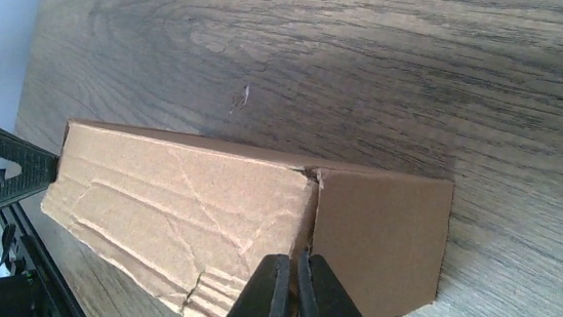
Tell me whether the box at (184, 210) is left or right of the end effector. Easy: left.
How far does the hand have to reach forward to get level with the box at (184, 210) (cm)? Approximately 3.4cm.
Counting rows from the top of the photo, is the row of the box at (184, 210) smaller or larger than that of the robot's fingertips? The row number is smaller for the box at (184, 210).
